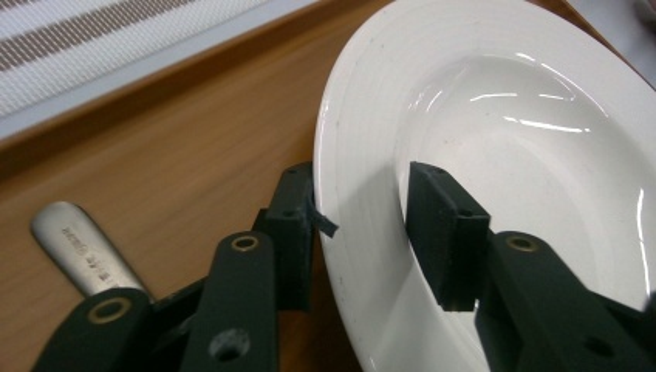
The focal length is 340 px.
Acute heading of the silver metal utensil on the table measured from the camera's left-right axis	45°
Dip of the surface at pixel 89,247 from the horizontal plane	2°
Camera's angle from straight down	29°
